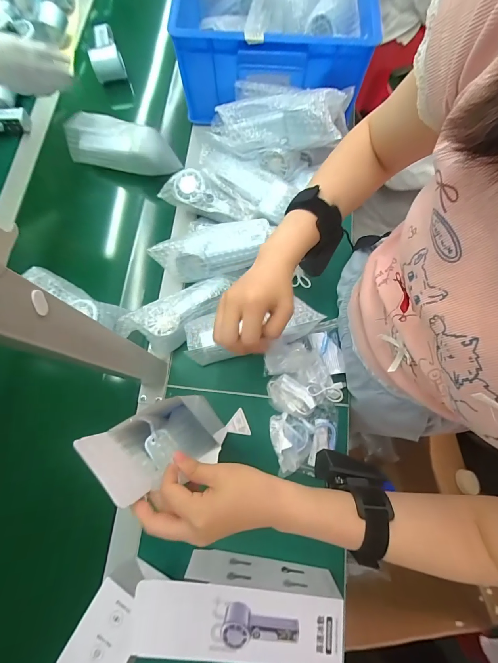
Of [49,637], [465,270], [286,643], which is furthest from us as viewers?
[49,637]

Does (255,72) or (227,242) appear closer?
(227,242)

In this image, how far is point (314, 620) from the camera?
0.355m

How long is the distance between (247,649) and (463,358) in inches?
15.84

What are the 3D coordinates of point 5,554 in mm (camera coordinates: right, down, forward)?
(-415, 381, 513)

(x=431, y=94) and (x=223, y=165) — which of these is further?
(x=223, y=165)

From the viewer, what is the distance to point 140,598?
356 mm

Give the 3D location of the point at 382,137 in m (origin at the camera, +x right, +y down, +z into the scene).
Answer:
(0.142, -0.208, 0.321)

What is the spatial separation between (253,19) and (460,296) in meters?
0.716

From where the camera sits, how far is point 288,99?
1.492 feet

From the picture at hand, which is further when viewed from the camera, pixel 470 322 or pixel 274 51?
pixel 274 51

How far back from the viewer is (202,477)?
0.268 m

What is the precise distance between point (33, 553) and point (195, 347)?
0.479 metres

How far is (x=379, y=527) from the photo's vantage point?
0.264 metres

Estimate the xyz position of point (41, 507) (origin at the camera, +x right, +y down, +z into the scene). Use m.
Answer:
(-0.390, 0.331, 0.565)

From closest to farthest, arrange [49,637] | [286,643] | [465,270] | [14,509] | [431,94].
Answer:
[465,270] → [431,94] → [286,643] → [49,637] → [14,509]

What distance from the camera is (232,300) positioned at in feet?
0.922

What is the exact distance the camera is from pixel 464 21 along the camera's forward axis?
175 mm

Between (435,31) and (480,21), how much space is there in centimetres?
5.2

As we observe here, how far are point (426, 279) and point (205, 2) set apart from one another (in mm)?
754

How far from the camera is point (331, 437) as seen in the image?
0.464 meters

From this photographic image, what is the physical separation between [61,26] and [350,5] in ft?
1.963

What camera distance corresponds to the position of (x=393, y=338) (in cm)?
31.7
